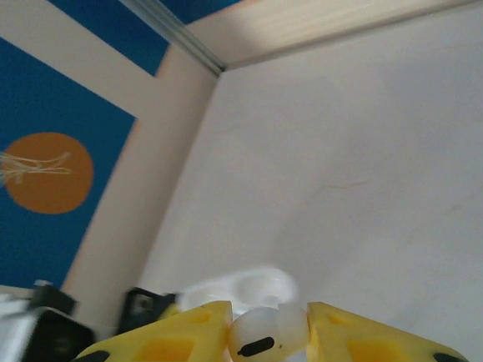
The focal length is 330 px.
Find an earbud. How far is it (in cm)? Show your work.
Position in the image: (265, 335)
Edges: (231, 326), (302, 348)
Size in pixels = √((302 - 231)² + (348 - 326)²) = 74 px
Real size ≈ 2.0 cm
Depth = focal length · real size / size in pixels = 330 · 2.0 / 74 = 8.9 cm
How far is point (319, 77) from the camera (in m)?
0.618
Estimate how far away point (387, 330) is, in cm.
7.3
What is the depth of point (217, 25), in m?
0.739
